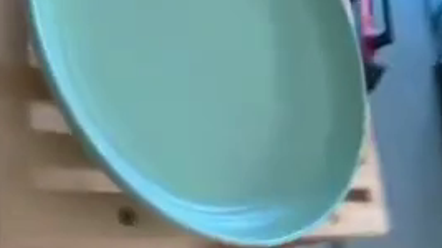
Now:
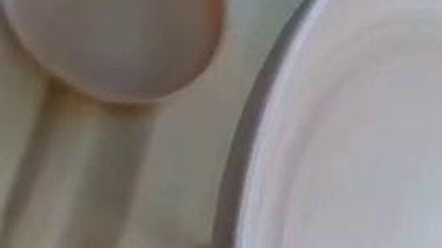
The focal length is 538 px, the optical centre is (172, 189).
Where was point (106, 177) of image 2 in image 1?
out of view
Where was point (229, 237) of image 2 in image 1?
moved
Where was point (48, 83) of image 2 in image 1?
out of view
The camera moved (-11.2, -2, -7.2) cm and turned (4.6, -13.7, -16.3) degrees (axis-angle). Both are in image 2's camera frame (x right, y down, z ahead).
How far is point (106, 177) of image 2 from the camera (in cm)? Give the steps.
In image 1: out of view, so can't triangulate
Depth by eye ≈ 40.3 cm
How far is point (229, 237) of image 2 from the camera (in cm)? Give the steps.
In image 1: it moved, so can't triangulate
Depth by eye ≈ 10.0 cm
